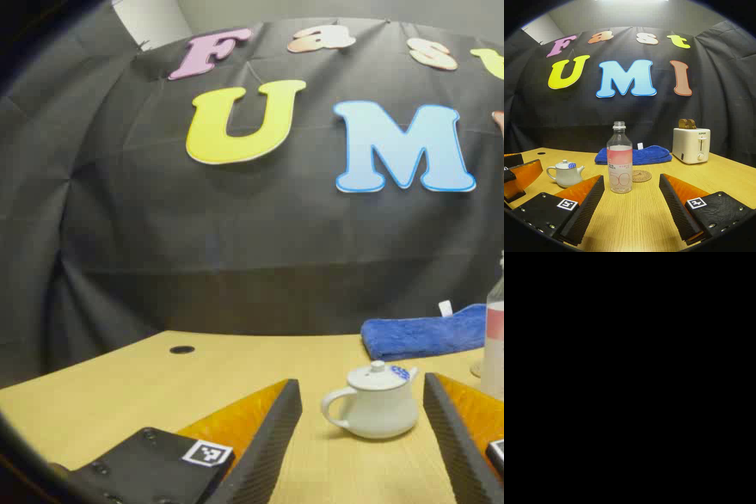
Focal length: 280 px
Operator: dist the teapot at (372, 400) to pixel (186, 133)?
Robot: Approximately 88.0cm.
Operator: Guess how far the teapot at (372, 400) is from the lens.
Robot: It's roughly 19.8cm from the lens.
Operator: Pixel (457, 263) from pixel (398, 408), distance?
Robot: About 51.9cm.
Operator: Is pixel (452, 358) nearer than 70cm to the camera or not?
Robot: Yes.
Operator: What distance separates pixel (316, 283) from the camera?
Robot: It's roughly 63.2cm from the lens.
